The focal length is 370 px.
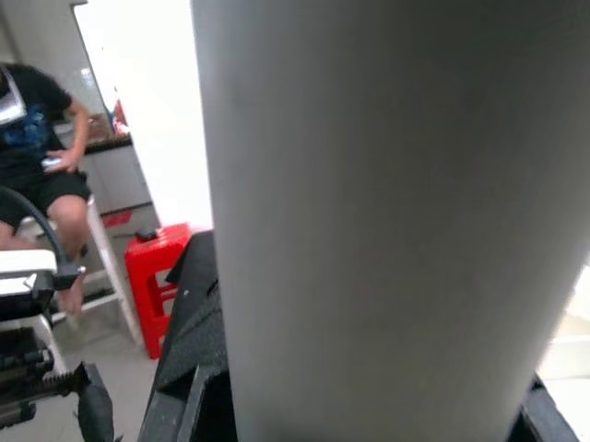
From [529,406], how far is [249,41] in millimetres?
73

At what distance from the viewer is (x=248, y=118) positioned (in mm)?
47

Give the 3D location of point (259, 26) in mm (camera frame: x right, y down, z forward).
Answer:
(-4, -23, 43)

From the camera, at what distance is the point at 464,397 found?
56 millimetres

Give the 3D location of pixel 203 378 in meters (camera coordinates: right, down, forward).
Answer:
(-0.016, 0.027, 0.062)

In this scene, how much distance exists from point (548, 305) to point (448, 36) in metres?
0.040

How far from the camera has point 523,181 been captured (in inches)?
1.70

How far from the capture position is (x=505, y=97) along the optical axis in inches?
1.59

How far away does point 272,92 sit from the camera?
0.146 feet

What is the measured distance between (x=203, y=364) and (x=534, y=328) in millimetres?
52

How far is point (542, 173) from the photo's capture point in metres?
0.043

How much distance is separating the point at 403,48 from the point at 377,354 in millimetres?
40

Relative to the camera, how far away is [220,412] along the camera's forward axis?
0.063 metres

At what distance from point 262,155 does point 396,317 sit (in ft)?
0.092

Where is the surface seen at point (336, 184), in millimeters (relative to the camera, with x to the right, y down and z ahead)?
(5, -4, 45)

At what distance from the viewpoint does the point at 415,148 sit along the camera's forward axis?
0.042 m

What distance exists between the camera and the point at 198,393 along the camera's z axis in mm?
61

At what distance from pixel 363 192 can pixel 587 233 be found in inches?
1.21
